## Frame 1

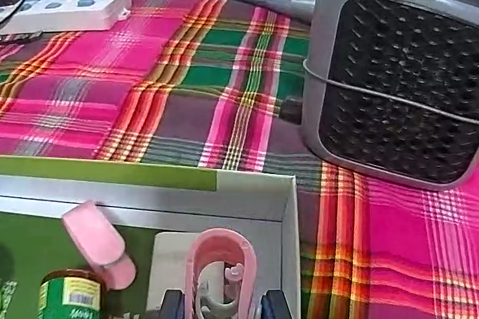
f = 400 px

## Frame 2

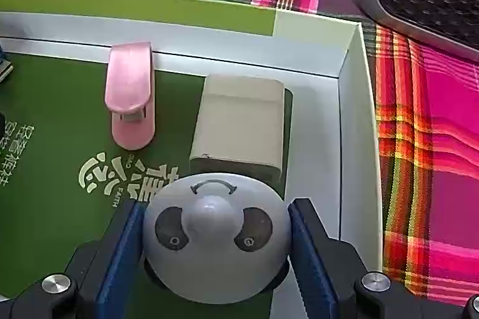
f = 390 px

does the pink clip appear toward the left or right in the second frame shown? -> left
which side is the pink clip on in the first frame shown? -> left
